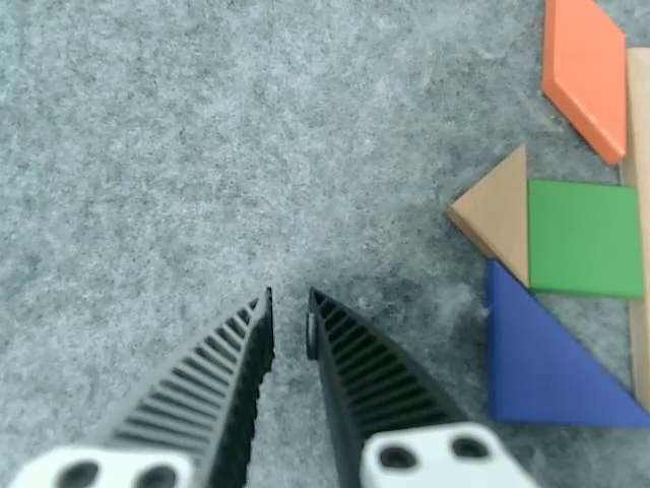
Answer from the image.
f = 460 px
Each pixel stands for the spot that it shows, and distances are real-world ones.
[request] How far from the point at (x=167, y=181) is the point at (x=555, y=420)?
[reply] About 0.145 meters.
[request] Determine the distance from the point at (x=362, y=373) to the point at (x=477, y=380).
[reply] About 0.065 meters.
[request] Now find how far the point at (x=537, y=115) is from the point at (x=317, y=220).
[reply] About 0.087 meters.
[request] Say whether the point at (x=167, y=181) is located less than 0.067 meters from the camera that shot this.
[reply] Nope.
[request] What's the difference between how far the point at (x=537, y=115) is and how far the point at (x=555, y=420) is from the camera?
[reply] About 0.030 meters.
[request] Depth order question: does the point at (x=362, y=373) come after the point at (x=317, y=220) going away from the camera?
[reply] Nope.
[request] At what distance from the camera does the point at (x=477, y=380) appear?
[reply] About 0.145 meters.
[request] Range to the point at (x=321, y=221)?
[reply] About 0.157 meters.
